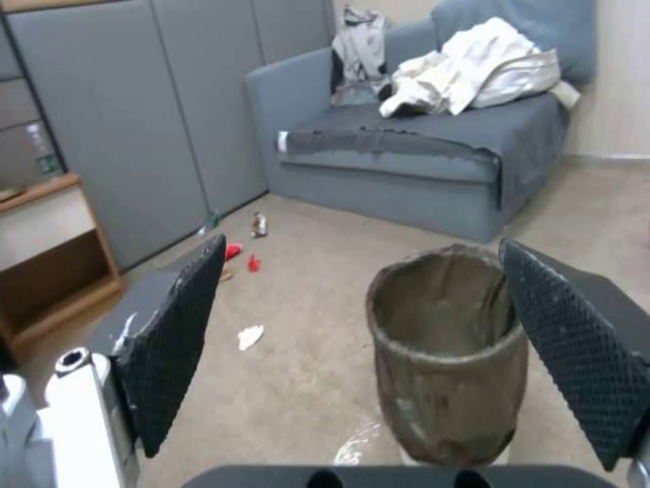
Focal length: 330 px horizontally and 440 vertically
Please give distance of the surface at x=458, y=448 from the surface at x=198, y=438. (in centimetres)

60.1 centimetres

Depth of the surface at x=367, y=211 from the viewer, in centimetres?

152.4 centimetres

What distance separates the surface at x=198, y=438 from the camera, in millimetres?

798 millimetres

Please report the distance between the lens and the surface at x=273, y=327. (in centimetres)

107.2 centimetres

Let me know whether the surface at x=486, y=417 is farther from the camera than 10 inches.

yes

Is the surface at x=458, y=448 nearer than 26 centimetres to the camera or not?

no

